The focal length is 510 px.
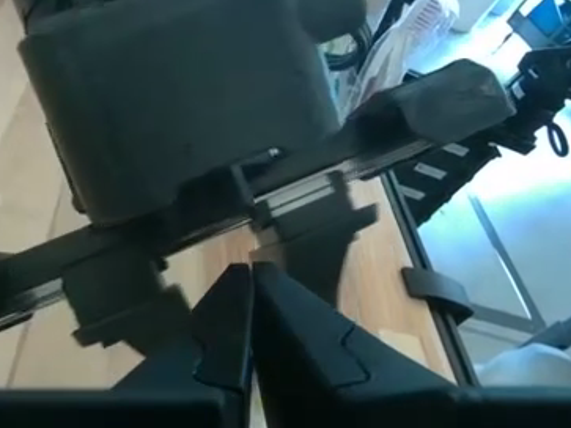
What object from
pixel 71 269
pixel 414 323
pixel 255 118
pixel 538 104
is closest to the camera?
pixel 255 118

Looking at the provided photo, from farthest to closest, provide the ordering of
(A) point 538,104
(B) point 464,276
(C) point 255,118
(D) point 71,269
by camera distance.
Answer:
(B) point 464,276, (A) point 538,104, (D) point 71,269, (C) point 255,118

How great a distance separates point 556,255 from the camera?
259.6 centimetres

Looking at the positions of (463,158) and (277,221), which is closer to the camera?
(277,221)

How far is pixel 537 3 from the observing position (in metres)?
4.036

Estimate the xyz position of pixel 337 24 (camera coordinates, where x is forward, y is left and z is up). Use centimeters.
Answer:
(9.7, -0.9, 3.6)

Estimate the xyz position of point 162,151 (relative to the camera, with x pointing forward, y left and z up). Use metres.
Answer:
(0.094, 0.023, 0.012)

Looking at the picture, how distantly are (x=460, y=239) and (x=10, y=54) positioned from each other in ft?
7.018

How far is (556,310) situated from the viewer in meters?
2.252

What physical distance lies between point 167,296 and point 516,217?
279.4 cm

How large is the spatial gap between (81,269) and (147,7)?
2.83 inches

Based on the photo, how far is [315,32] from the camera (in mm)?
95

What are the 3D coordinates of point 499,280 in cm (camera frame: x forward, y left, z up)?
(219.3, -84.1, -26.4)

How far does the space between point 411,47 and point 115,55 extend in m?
0.270

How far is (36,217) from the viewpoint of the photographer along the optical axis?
0.275 metres

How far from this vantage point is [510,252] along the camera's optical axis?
2.403 metres

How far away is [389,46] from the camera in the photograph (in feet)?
1.091

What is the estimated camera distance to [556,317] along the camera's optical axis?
7.263 ft

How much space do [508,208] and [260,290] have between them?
2.835m

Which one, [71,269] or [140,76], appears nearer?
[140,76]

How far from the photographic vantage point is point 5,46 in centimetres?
35.8

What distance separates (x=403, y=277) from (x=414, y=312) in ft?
0.099

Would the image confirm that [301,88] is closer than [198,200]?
Yes
